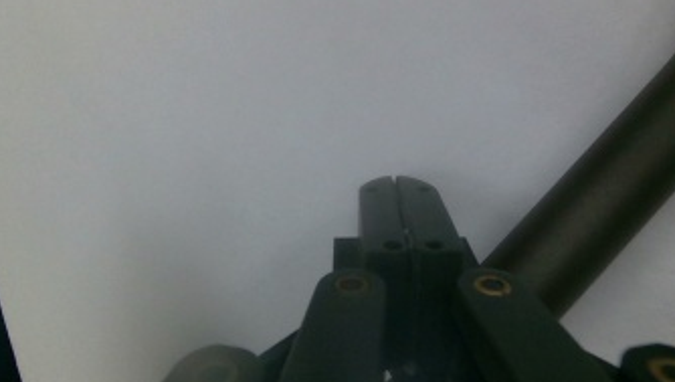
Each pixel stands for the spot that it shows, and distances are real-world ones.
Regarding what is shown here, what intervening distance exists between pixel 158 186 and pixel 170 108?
1.06 inches

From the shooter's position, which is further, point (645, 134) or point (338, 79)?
point (338, 79)

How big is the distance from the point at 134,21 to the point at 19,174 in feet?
0.222

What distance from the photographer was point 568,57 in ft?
0.373

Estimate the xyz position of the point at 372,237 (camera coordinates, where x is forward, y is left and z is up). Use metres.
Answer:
(0.080, -0.007, -0.008)

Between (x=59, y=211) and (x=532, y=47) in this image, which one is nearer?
(x=532, y=47)

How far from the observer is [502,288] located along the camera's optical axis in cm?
6.9

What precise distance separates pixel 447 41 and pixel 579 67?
0.117ft

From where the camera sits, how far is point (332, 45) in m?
0.135

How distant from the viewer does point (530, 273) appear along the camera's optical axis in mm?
79

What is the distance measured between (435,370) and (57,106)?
157 mm

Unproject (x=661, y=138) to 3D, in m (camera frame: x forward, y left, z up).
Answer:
(0.096, -0.073, 0.012)

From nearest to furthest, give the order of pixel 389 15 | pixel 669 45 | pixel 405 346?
pixel 405 346
pixel 669 45
pixel 389 15

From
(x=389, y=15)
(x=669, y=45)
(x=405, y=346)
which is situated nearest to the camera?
(x=405, y=346)

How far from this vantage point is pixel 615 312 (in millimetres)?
97

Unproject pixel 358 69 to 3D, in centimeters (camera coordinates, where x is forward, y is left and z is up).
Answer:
(13.0, -0.6, 3.6)

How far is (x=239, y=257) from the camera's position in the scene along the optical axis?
125mm

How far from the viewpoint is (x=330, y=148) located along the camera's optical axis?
126 millimetres

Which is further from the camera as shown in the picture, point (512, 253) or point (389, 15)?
point (389, 15)

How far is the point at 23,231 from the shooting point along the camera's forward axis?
15.0cm

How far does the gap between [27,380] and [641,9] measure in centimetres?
20.4

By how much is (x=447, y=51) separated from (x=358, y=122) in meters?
0.032

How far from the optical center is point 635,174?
95 mm
